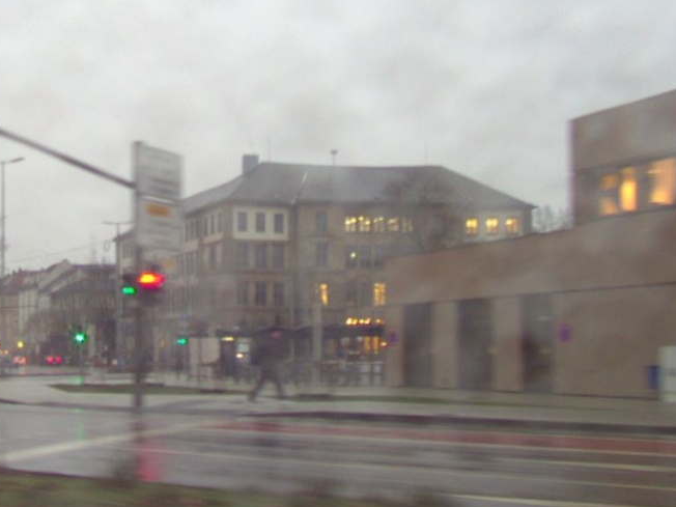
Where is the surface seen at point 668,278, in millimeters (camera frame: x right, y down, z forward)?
(7822, 676, 28326)

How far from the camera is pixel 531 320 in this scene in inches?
1294

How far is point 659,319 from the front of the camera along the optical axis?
28430 millimetres

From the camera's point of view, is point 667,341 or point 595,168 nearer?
point 667,341

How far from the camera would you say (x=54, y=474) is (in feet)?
34.3

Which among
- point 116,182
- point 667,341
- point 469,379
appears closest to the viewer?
point 116,182

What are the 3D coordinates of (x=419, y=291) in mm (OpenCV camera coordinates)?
(2559, 1300, 37035)

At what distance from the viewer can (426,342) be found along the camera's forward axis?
37189 millimetres

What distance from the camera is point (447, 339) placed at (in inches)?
1403

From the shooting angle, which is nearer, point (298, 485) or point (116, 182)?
point (298, 485)

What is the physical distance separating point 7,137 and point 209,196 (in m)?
6.26

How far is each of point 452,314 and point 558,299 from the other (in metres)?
4.71

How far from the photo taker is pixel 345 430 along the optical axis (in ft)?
56.4

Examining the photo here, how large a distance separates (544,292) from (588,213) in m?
2.61

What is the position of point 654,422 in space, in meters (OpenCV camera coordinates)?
(5.37, 2.94, 20.04)

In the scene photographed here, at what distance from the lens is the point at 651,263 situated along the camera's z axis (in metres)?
28.8

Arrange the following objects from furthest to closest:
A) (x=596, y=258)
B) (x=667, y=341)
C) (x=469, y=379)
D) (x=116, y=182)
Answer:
(x=469, y=379)
(x=596, y=258)
(x=667, y=341)
(x=116, y=182)

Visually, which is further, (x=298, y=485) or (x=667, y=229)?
(x=667, y=229)

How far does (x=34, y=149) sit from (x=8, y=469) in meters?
11.0

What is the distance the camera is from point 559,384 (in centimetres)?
3125

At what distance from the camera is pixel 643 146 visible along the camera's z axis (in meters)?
29.2

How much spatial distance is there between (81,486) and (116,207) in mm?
15051

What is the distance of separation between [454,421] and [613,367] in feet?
33.8
